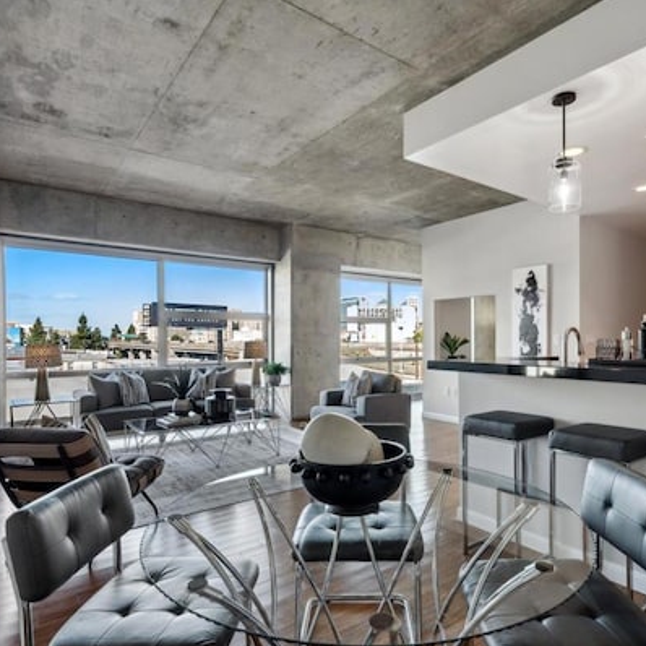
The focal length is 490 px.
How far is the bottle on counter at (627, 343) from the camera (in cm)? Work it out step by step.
Endpoints: (627, 326), (627, 359)
Real size ≈ 22.9 cm
Size in the image = 359 - 326 = 33 px
Depth = focal length × real size / size in the image = 490 × 22.9 / 33 = 340.0 cm
